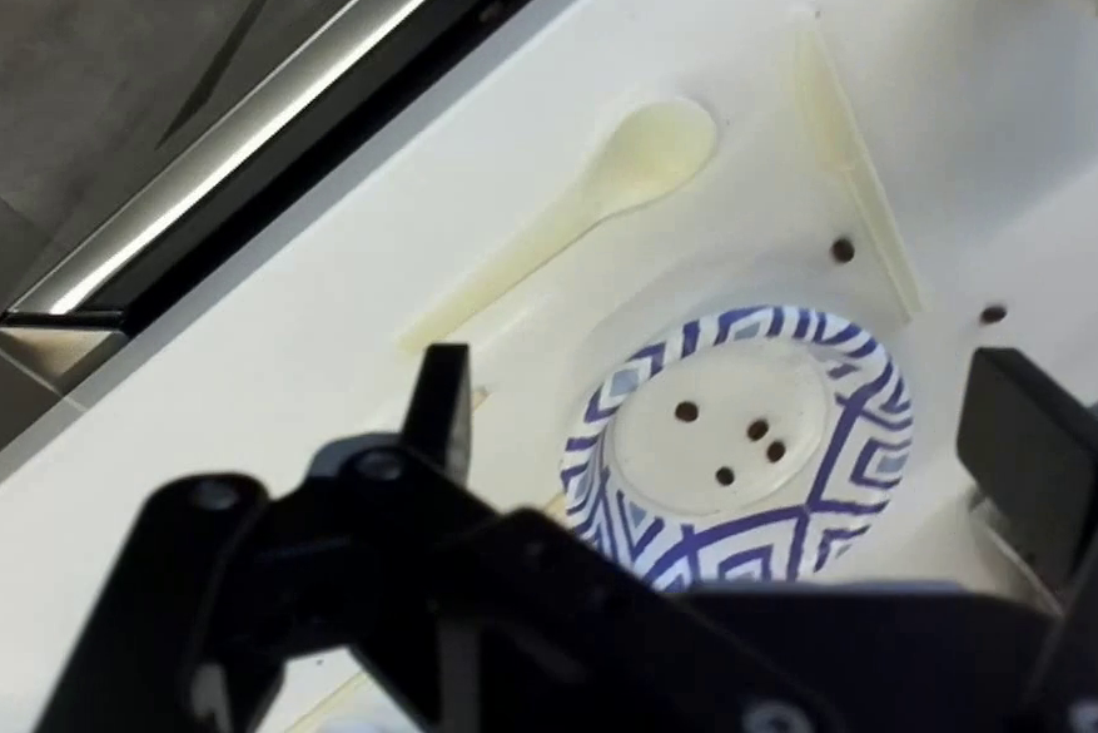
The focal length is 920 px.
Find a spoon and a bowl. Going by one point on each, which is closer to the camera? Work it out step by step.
Spoon: at (654, 154), depth ≈ 34.5 cm
Bowl: at (738, 449), depth ≈ 41.4 cm
Depths: 34.5 < 41.4
Closer: spoon
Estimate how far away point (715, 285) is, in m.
0.373
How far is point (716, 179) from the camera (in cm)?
35.3
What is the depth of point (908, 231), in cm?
37.4
